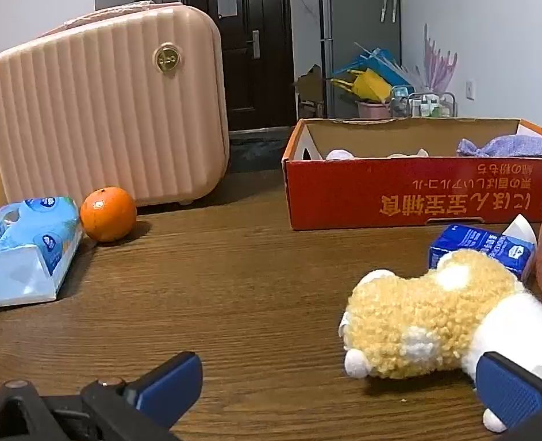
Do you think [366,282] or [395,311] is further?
[366,282]

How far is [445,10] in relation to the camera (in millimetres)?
1918

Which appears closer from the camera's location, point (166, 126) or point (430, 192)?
point (430, 192)

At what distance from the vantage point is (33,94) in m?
0.45

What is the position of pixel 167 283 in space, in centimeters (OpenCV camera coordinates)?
(-8.7, 5.1, 35.1)

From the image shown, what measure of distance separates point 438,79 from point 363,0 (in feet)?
3.25

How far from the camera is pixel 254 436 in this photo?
19.7 cm

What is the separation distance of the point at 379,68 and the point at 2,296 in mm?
2530

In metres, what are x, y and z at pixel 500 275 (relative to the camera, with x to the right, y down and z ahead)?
(0.122, 0.028, 0.204)

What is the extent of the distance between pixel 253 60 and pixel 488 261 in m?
4.69

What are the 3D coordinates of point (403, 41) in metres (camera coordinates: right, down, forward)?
(0.890, -1.282, 2.748)

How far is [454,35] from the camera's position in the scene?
1.86 meters

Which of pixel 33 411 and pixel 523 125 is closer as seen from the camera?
pixel 33 411

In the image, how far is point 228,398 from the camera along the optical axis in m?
0.22

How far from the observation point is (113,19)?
0.43m

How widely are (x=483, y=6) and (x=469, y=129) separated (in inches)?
52.55

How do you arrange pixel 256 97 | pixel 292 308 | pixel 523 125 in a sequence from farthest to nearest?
pixel 256 97 > pixel 523 125 > pixel 292 308

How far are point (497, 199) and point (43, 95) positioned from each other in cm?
51.3

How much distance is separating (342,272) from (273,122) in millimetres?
4646

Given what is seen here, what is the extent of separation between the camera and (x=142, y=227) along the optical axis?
47.4 centimetres

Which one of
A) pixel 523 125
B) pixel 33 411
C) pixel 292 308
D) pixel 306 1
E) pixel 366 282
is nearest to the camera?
pixel 33 411

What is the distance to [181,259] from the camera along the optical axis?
1.287ft

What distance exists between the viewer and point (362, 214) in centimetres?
40.2
